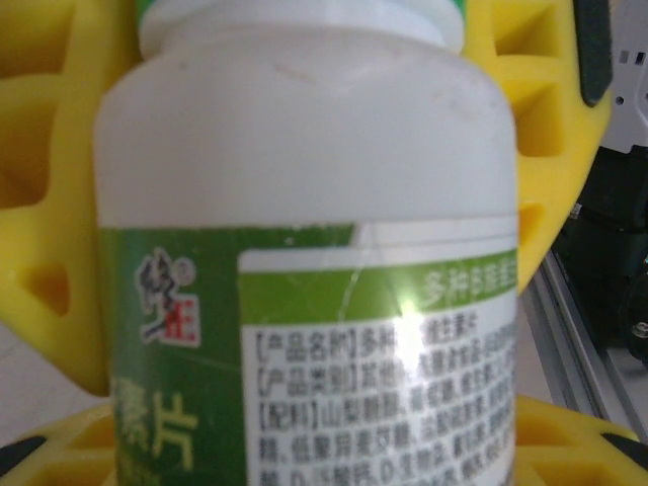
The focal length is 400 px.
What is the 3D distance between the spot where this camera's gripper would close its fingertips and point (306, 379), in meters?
0.06

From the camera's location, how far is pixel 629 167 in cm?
30.1

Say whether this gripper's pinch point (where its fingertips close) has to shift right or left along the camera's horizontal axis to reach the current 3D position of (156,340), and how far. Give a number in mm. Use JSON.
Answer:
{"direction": "left", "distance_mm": 18}

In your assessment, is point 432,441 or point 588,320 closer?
point 432,441

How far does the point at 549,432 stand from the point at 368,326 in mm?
47

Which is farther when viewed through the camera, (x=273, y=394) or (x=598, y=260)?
(x=598, y=260)

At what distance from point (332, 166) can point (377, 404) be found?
0.080 ft

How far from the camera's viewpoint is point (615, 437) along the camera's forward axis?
61 mm

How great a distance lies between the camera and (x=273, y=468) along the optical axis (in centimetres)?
4.2

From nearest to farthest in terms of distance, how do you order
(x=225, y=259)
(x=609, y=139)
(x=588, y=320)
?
(x=225, y=259)
(x=609, y=139)
(x=588, y=320)

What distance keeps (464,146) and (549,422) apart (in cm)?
5.2

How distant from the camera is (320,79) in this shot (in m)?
0.04

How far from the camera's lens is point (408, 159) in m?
0.04

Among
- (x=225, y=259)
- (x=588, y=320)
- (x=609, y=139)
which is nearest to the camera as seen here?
(x=225, y=259)

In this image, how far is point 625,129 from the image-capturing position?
293mm

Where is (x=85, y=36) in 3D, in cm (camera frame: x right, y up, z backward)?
(-2.6, 2.3, -4.4)

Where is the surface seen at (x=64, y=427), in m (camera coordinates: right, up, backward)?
(-0.043, -0.031, -0.066)

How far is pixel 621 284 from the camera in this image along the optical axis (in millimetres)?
365

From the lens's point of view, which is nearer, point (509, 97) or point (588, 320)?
point (509, 97)

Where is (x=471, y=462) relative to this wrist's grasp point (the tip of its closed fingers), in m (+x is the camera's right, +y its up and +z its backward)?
(0.018, 0.009, 0.045)

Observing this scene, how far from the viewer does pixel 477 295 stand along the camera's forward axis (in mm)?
45

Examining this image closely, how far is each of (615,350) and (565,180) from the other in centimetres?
35.9

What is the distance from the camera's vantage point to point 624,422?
0.28 meters

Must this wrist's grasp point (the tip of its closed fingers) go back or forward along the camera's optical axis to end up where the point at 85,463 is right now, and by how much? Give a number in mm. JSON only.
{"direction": "back", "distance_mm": 36}

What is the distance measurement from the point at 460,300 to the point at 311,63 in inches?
1.15

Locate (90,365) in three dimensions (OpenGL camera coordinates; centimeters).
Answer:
(-2.7, -1.4, -4.7)
